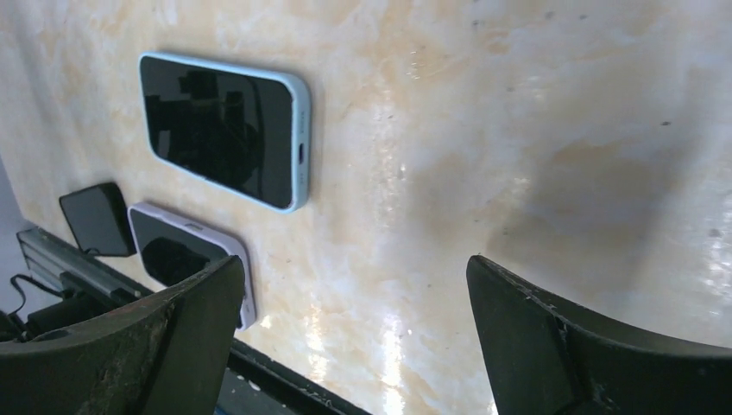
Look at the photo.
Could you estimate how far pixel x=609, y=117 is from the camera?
approx. 12.2 centimeters
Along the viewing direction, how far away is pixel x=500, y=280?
approx. 11.5 centimeters
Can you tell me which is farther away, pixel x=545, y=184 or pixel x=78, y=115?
pixel x=78, y=115
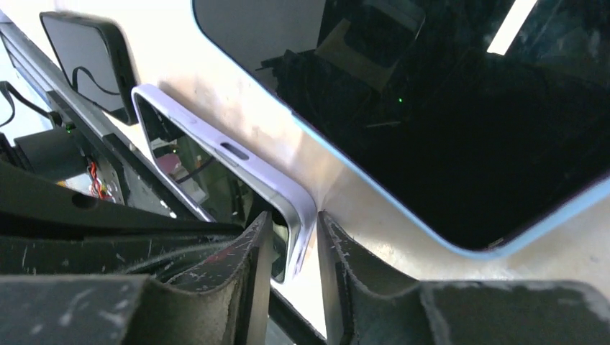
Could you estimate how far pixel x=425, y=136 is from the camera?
approx. 8.8 centimeters
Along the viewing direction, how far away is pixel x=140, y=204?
approx. 35.3 centimeters
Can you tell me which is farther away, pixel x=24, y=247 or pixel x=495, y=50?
pixel x=24, y=247
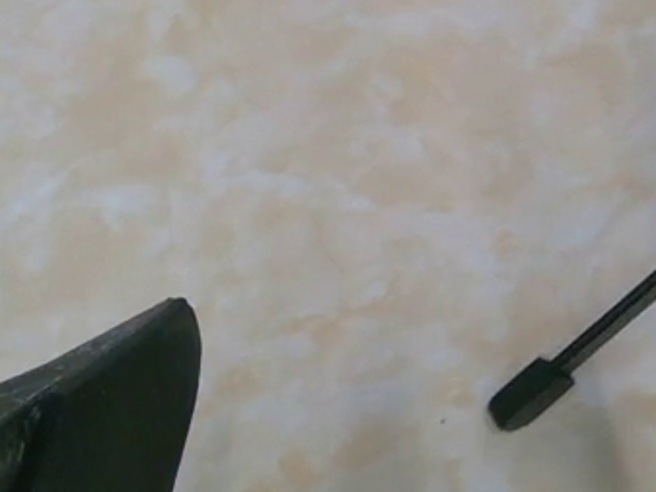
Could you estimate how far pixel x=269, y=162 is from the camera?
approx. 28.6 centimeters
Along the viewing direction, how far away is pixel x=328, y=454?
approx. 22.8 centimeters
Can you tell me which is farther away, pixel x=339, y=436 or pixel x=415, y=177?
pixel x=415, y=177
